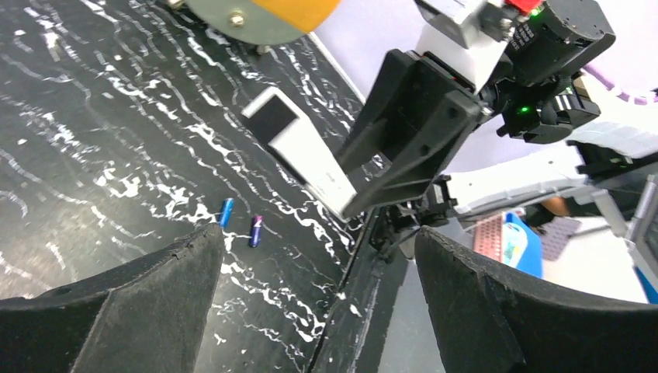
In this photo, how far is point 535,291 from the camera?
74 millimetres

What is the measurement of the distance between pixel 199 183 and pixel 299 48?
1.307 ft

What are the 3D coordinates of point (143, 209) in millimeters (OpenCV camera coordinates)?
(-201, 22, 372)

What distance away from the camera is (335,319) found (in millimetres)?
511

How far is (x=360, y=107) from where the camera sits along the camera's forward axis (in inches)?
30.51

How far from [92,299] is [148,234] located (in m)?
0.336

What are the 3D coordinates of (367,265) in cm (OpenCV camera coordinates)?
(8.0, 13.5, 60.1)

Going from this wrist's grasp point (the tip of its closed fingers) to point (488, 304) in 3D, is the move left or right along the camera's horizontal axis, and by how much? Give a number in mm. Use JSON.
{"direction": "right", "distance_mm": 44}

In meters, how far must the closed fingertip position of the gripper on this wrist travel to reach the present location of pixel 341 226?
0.442

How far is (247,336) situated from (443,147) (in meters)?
0.317

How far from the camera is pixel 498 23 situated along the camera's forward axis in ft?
0.630

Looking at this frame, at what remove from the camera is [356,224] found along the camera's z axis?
62.0cm

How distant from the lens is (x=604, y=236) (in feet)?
7.936

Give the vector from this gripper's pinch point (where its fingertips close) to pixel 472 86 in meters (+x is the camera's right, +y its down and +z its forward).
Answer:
(0.106, -0.089, 0.082)

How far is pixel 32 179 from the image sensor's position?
31.2cm

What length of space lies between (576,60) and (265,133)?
26.2cm

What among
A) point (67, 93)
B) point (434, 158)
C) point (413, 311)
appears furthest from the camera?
point (413, 311)

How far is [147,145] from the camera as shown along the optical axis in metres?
0.401

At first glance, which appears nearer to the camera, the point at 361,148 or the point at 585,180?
the point at 361,148

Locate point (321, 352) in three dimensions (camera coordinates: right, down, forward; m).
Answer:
(-0.002, 0.230, 0.472)

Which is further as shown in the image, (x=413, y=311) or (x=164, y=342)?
(x=413, y=311)

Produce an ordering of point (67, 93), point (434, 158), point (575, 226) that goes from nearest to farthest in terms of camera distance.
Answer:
point (434, 158) < point (67, 93) < point (575, 226)

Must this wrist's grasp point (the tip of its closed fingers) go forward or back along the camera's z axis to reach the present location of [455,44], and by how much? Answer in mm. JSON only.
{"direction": "forward", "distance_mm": 75}

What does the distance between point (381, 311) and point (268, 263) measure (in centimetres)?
24.2

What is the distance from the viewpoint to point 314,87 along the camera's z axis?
0.680 meters

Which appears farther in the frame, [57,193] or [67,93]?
[67,93]

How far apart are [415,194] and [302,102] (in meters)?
0.400
